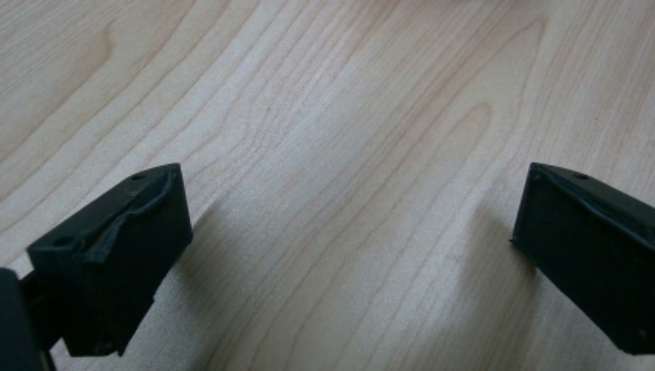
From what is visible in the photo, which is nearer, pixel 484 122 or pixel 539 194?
pixel 539 194

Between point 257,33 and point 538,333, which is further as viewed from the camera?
point 257,33

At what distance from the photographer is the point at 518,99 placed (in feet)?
0.372

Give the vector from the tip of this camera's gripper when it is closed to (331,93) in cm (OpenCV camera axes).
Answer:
(-0.9, -3.4, 0.3)

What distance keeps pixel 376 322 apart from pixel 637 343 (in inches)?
2.02

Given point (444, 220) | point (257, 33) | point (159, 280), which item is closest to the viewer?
point (159, 280)

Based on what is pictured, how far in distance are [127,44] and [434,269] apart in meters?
0.132

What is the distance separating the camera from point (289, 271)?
93 mm

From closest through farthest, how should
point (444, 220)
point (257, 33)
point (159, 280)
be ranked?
point (159, 280)
point (444, 220)
point (257, 33)

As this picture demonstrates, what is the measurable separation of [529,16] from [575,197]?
3.74 inches

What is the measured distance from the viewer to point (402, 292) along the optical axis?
0.090 metres

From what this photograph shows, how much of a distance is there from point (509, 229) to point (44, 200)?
0.139 m

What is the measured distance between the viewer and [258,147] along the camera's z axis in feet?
0.353

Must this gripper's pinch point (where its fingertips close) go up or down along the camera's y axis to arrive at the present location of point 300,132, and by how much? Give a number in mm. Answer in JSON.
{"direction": "up", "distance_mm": 19}

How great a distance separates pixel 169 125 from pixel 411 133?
8.0 centimetres

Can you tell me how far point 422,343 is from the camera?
0.085 m

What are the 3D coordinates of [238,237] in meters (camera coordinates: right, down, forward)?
(-0.026, 0.015, 0.097)

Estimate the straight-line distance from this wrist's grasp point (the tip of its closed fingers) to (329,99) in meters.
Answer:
0.033

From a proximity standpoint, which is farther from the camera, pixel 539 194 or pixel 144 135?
pixel 144 135

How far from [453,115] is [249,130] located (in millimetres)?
68

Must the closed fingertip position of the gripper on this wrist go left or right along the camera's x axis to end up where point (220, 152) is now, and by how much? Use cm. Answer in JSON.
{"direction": "left", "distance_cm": 4.4}

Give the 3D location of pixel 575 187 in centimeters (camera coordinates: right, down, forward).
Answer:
(5.2, 0.0, 7.0)

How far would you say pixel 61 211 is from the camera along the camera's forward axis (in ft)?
0.328

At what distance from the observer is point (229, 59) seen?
0.396 feet

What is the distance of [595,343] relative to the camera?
8.4cm

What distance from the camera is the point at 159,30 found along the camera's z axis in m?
0.126

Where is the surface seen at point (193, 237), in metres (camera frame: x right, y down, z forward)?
(-0.039, 0.015, 0.097)
